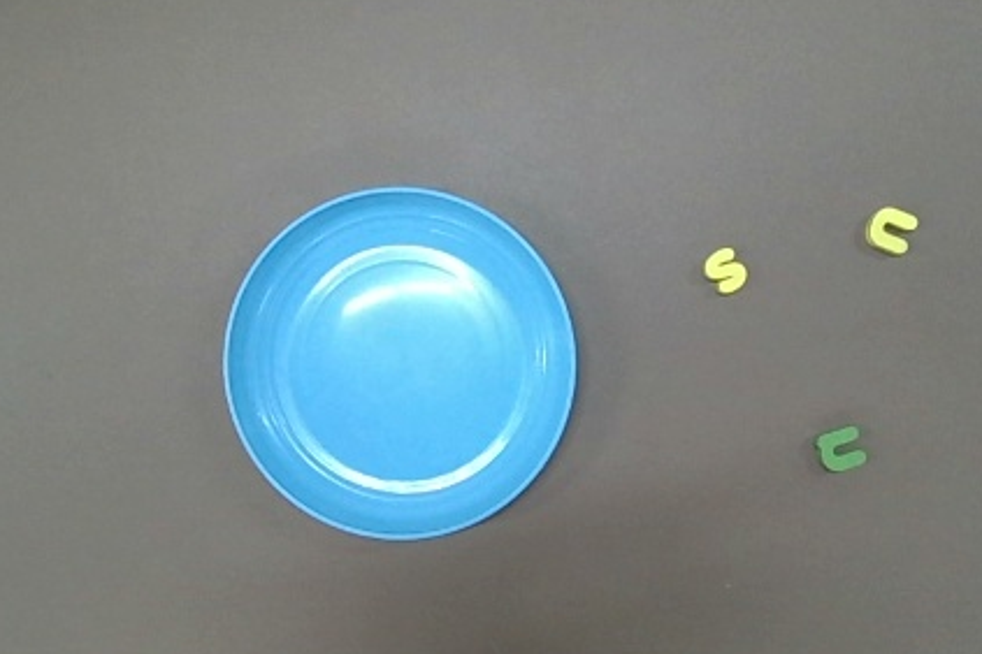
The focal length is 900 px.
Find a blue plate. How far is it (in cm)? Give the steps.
Position in the image: (400, 365)
Edges: (224, 364), (576, 364)
Size in the image = 576 − 224 = 352 px
Real size ≈ 19.9 cm
Distance from the camera = focal length × real size / size in the image = 900 × 19.9 / 352 = 50.9 cm
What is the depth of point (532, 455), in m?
0.509
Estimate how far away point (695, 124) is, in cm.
51.5
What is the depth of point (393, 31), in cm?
52.0
